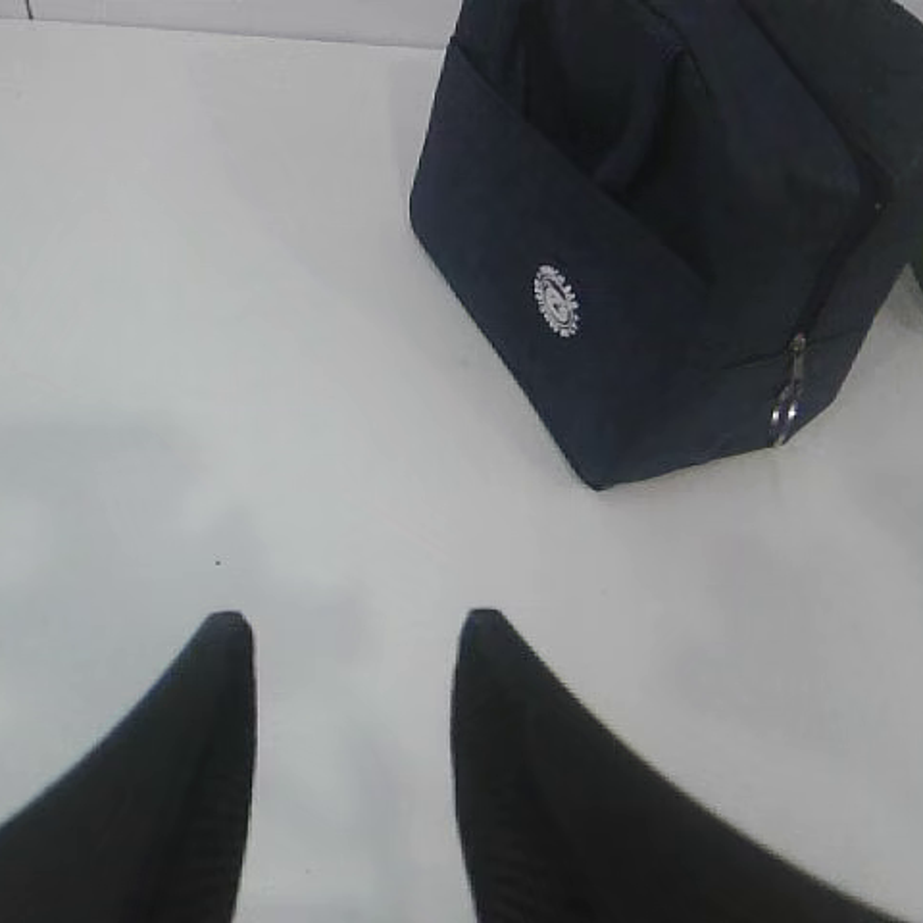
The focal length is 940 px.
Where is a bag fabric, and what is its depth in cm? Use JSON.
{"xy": [672, 200], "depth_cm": 30.6}
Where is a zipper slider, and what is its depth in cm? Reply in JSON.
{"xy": [791, 395], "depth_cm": 34.7}
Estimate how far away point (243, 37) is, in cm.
59.1
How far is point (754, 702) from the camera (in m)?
0.313
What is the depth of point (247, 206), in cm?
47.5
